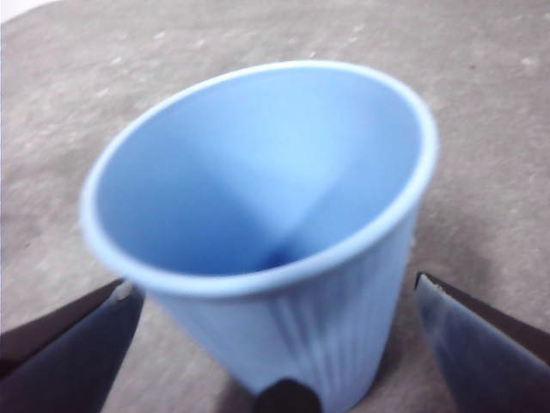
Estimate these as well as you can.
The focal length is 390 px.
What's the z-distance of point (531, 180) from the camera in metres? Number only. 0.208
What's the z-distance of point (286, 351) from the camera in metres? Number only. 0.087
What's the z-distance of the cup located at (265, 216) from the camera in metres? Number only. 0.152
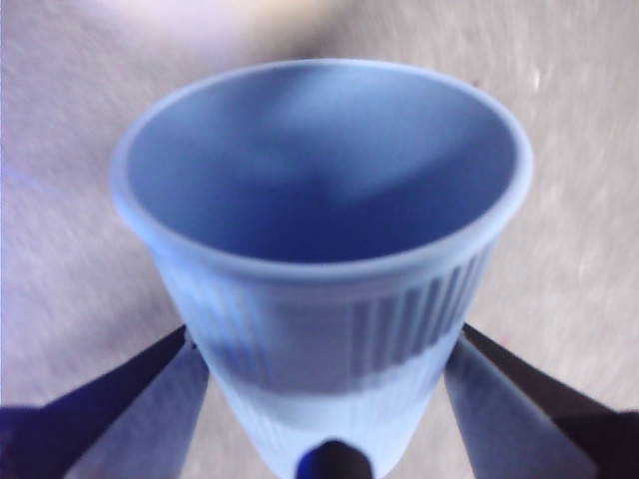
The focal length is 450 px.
What's the z-distance of the cup located at (319, 249) from the camera in metres? Number only. 0.159
What's the z-distance of point (437, 16) from the camera in metres? Number only. 0.205
What's the z-distance of point (295, 237) from the camera in metres? Number only. 0.155
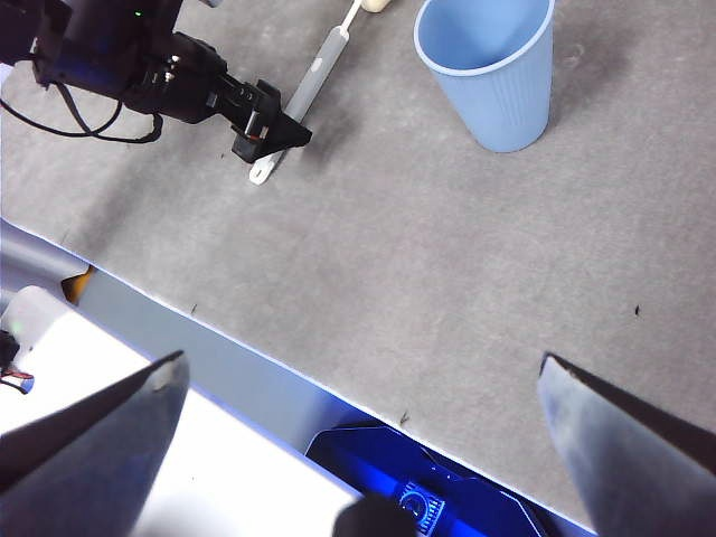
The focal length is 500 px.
What's the z-distance of the brush located at (312, 73) from the camera in metres? Number only. 0.476
What's the z-distance of point (216, 283) from the camera in metres? Number only. 0.452
What's the z-distance of point (675, 143) from the camera in metres? Number only. 0.330
